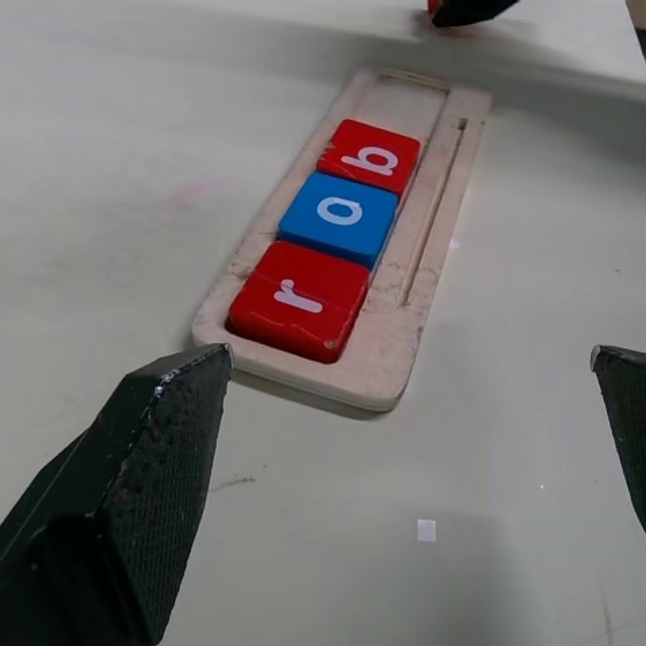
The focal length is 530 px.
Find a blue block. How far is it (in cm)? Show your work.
Pixel: (342, 218)
Opposite edges: (294, 202), (388, 233)
Span in pixels = sqrt((388 - 294)^2 + (233 - 202)^2) = 99 px
Actual span ≈ 3.3 cm
Depth = focal length * actual span / span in pixels = 530 * 3.3 / 99 = 17.7 cm
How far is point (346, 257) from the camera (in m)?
0.166
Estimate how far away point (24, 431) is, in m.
0.131
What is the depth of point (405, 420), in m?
0.145
